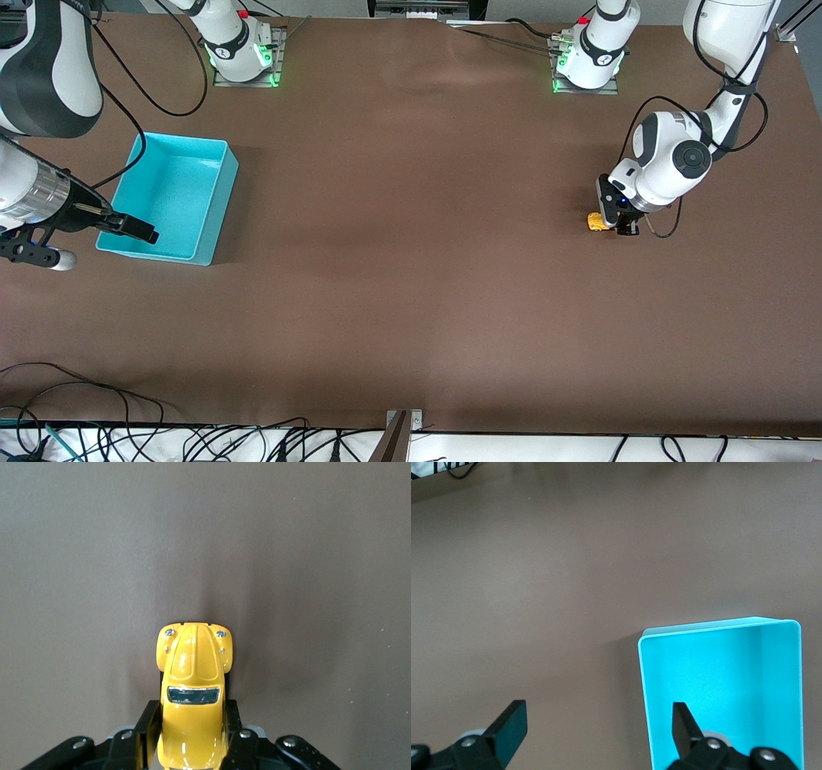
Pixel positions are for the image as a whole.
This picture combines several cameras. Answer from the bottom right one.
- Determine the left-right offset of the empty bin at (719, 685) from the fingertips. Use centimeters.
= right: 20.8
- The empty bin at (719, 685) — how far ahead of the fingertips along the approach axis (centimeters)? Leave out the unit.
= 29.8
